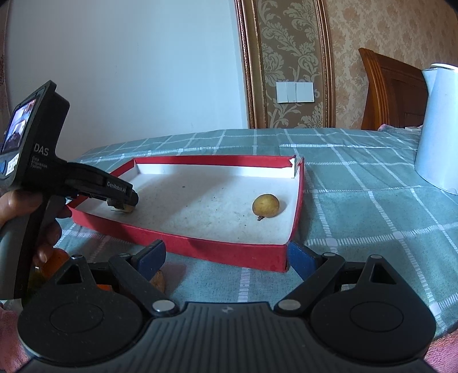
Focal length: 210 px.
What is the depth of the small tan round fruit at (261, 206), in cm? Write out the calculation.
Actual size ≈ 3.1 cm
Endpoints: (252, 209), (279, 202)
Apparent size = √((279 − 252)² + (209 − 202)²) = 28 px
Depth = focal length × actual size ÷ apparent size = 210 × 3.1 ÷ 28 = 23.2 cm
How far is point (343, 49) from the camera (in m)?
0.74
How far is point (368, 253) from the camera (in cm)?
17.3
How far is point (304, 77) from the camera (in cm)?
75.3
